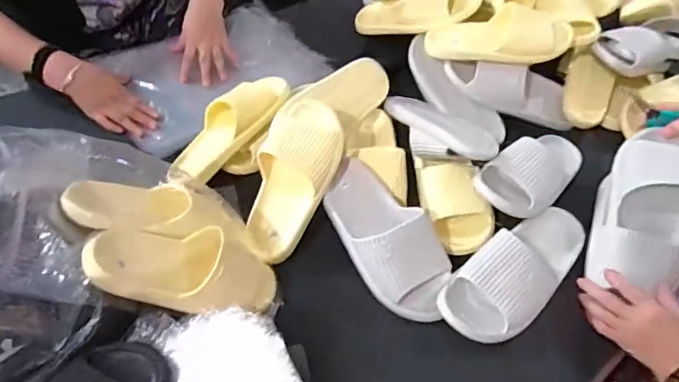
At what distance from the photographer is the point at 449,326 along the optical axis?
2.206 ft

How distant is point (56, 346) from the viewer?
1.743ft

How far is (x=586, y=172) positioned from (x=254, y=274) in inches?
25.14

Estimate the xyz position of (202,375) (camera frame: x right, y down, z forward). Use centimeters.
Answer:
(-14.9, 20.1, 55.4)

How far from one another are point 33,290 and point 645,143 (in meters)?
0.859

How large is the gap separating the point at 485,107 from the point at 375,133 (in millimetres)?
202

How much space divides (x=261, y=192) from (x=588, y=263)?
49.0 centimetres

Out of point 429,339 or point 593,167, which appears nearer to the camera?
point 429,339

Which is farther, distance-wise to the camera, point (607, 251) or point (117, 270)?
point (607, 251)

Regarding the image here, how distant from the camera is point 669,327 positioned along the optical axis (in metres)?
0.614

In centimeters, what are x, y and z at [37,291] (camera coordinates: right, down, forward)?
(-31.3, 10.5, 52.7)

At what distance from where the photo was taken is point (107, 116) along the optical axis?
0.867 metres

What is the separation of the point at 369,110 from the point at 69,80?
20.19 inches

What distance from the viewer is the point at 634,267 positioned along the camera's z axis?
28.06 inches

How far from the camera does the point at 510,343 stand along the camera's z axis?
673mm

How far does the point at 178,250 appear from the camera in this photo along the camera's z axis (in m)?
0.627

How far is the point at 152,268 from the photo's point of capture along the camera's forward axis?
1.954 ft

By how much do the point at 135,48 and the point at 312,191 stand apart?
0.644 m

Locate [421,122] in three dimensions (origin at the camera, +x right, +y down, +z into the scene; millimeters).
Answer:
(135, -114, 842)

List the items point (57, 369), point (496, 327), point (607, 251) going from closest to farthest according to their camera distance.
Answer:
point (57, 369), point (496, 327), point (607, 251)

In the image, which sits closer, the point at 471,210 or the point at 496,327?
the point at 496,327

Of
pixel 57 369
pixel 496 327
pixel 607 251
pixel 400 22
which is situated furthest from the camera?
pixel 400 22

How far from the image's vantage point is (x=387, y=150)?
821 mm
